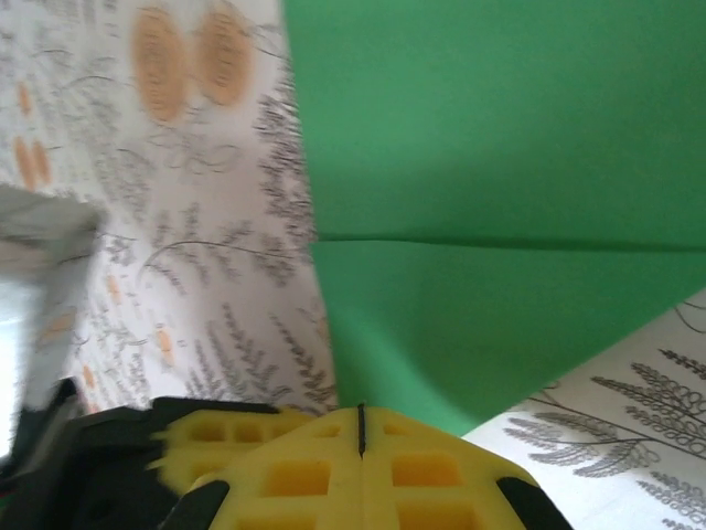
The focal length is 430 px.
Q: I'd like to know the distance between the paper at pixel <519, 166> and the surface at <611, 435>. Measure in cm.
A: About 5.7 cm, straight-line.
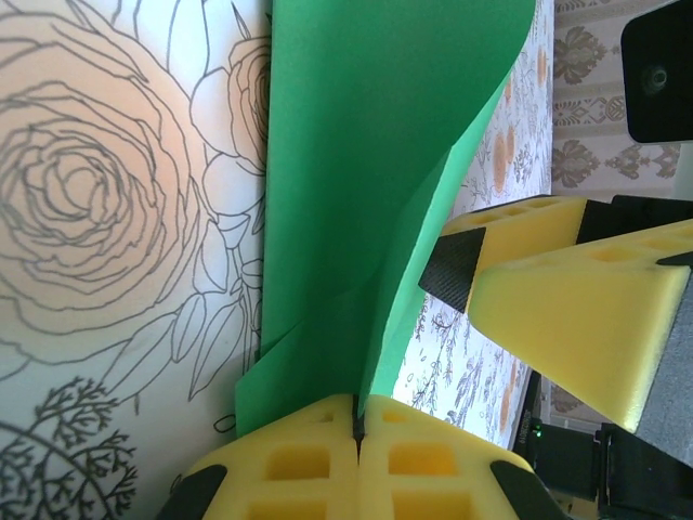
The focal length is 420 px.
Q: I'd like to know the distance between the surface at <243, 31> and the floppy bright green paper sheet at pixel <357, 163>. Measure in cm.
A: About 3.3 cm, straight-line.
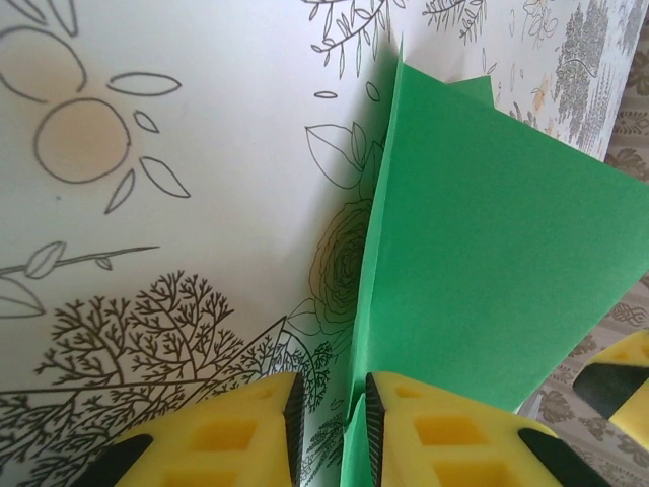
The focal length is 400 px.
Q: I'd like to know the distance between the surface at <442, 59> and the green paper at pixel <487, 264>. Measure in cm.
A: About 6.9 cm, straight-line.
